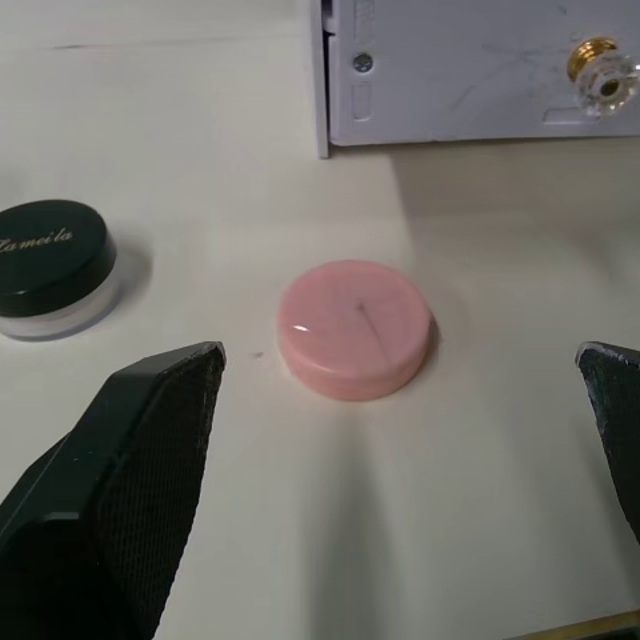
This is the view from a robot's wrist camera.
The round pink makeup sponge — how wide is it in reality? 5.3 centimetres
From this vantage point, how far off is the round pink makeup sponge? 18.7 centimetres
